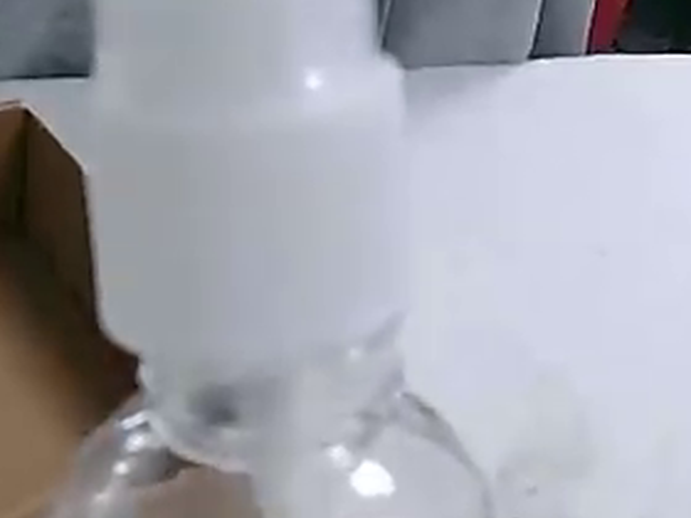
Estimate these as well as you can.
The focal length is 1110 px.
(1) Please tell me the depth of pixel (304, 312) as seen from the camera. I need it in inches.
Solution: That's 4 inches.
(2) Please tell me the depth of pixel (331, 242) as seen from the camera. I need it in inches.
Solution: Estimated at 4 inches.
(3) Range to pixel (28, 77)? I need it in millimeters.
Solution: That's 505 millimeters.
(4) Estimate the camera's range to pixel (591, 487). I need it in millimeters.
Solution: The depth is 366 millimeters.
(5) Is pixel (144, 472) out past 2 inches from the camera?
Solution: yes
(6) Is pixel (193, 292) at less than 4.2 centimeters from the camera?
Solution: no
